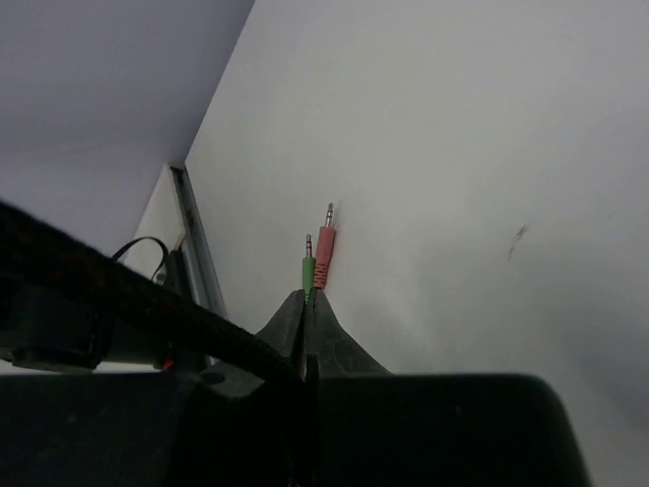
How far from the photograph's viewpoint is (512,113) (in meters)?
0.16

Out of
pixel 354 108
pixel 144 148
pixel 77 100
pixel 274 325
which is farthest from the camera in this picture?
pixel 144 148

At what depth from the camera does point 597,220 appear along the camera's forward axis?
12.9 cm

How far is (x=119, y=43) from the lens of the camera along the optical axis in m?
0.49

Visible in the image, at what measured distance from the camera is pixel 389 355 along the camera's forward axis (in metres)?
0.18

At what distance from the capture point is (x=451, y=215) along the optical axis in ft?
0.58

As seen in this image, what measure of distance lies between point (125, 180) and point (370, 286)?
0.51 m

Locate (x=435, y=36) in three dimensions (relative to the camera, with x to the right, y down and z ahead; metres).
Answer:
(0.056, -0.105, 0.210)

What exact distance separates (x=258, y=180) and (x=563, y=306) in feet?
0.85

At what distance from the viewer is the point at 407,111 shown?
8.45 inches

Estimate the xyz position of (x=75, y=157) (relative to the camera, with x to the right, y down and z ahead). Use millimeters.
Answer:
(-333, -115, 551)

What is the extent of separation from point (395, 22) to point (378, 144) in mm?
77

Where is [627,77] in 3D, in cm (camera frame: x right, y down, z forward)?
(9.6, -5.3, 13.2)

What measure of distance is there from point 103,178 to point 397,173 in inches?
20.10

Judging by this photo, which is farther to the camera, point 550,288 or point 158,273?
point 158,273

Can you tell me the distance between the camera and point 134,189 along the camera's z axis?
23.66 inches

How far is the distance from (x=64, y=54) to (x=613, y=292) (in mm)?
580

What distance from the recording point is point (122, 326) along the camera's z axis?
358 millimetres

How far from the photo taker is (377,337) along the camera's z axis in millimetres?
193

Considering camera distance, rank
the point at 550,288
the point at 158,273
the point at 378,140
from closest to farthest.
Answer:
the point at 550,288, the point at 378,140, the point at 158,273

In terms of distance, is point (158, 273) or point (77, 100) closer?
point (158, 273)

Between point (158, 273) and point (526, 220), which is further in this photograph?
point (158, 273)
